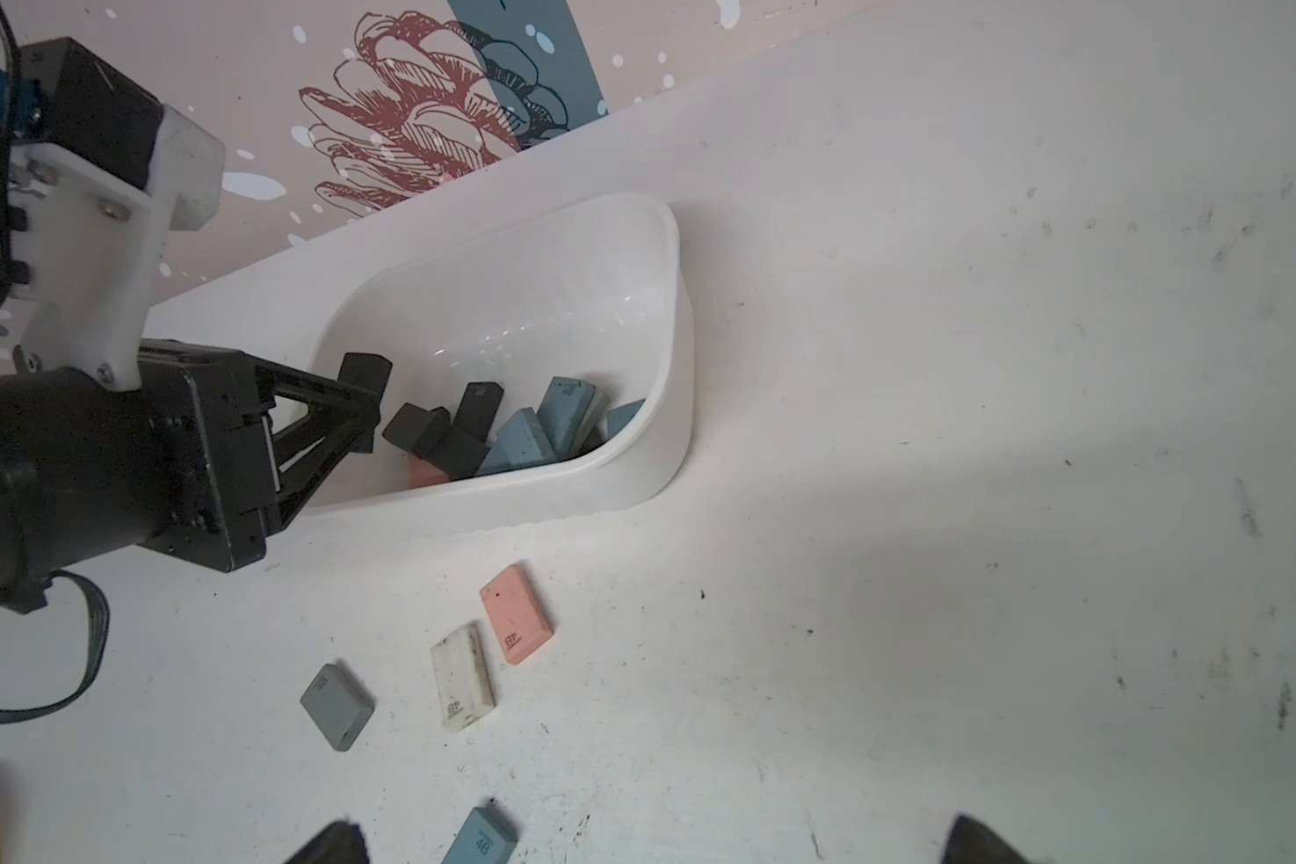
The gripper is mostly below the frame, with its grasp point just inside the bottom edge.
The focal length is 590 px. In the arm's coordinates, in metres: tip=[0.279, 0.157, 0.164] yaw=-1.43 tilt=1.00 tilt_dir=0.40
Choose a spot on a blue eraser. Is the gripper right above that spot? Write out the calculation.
Blue eraser: pixel (474, 862)
Going straight down, the gripper lands at: (805, 855)
Error right in the image ≈ -0.143 m
Error up in the image ≈ -0.005 m
Image right, in the arm's axes = (cos(yaw), sin(yaw)) = (cos(-1.43), sin(-1.43)) = (0.140, -0.990)
Image up, in the arm's axes = (-sin(yaw), cos(yaw)) = (0.990, 0.140)
Move = error right × image right + error up × image up = -0.143 × (0.140, -0.990) + (-0.005) × (0.990, 0.140) = (-0.025, 0.141) m
Target = tip + move = (0.279, 0.157) + (-0.025, 0.141) = (0.254, 0.298) m
Distance to move = √((-0.025)² + 0.141²) = 0.143 m
Lined up (within 0.02 m)? 0.143 ≥ 0.02, so no
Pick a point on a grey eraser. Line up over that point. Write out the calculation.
Grey eraser: pixel (339, 705)
Going straight down, the gripper lands at: (805, 855)
Error right in the image ≈ -0.245 m
Error up in the image ≈ 0.065 m
Image right, in the arm's axes = (cos(yaw), sin(yaw)) = (cos(-1.43), sin(-1.43)) = (0.140, -0.990)
Image up, in the arm's axes = (-sin(yaw), cos(yaw)) = (0.990, 0.140)
Move = error right × image right + error up × image up = -0.245 × (0.140, -0.990) + 0.065 × (0.990, 0.140) = (0.030, 0.252) m
Target = tip + move = (0.279, 0.157) + (0.030, 0.252) = (0.309, 0.409) m
Distance to move = √(0.030² + 0.252²) = 0.254 m
Lined up already (within 0.02 m)? 0.254 ≥ 0.02, so no
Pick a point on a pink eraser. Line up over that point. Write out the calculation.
Pink eraser: pixel (509, 598)
Going straight down, the gripper lands at: (805, 855)
Error right in the image ≈ -0.139 m
Error up in the image ≈ 0.109 m
Image right, in the arm's axes = (cos(yaw), sin(yaw)) = (cos(-1.43), sin(-1.43)) = (0.140, -0.990)
Image up, in the arm's axes = (-sin(yaw), cos(yaw)) = (0.990, 0.140)
Move = error right × image right + error up × image up = -0.139 × (0.140, -0.990) + 0.109 × (0.990, 0.140) = (0.088, 0.153) m
Target = tip + move = (0.279, 0.157) + (0.088, 0.153) = (0.367, 0.310) m
Distance to move = √(0.088² + 0.153²) = 0.177 m
Lined up already (within 0.02 m)? 0.177 ≥ 0.02, so no
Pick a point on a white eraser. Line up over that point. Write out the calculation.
White eraser: pixel (462, 676)
Going straight down, the gripper lands at: (805, 855)
Error right in the image ≈ -0.163 m
Error up in the image ≈ 0.074 m
Image right, in the arm's axes = (cos(yaw), sin(yaw)) = (cos(-1.43), sin(-1.43)) = (0.140, -0.990)
Image up, in the arm's axes = (-sin(yaw), cos(yaw)) = (0.990, 0.140)
Move = error right × image right + error up × image up = -0.163 × (0.140, -0.990) + 0.074 × (0.990, 0.140) = (0.050, 0.172) m
Target = tip + move = (0.279, 0.157) + (0.050, 0.172) = (0.329, 0.329) m
Distance to move = √(0.050² + 0.172²) = 0.179 m
Lined up already (within 0.02 m)? 0.179 ≥ 0.02, so no
